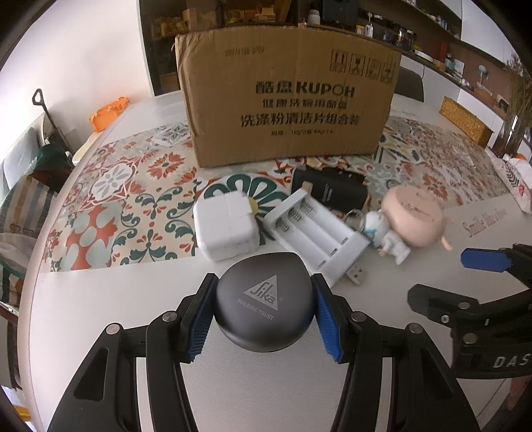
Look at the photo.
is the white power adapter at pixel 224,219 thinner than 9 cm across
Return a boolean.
true
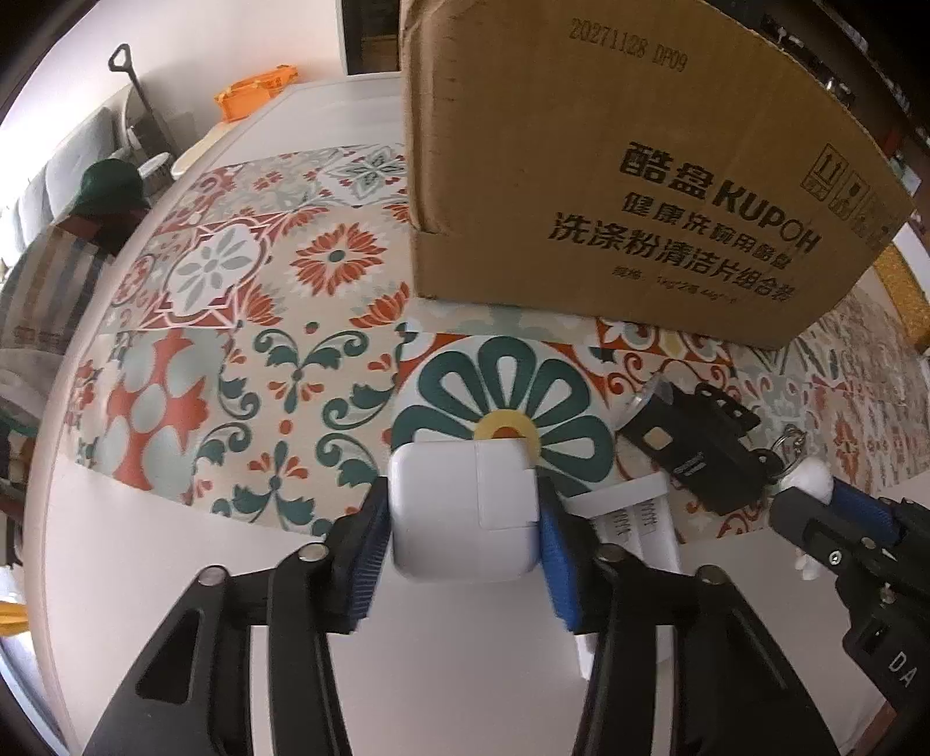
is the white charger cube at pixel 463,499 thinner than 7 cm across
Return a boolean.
true
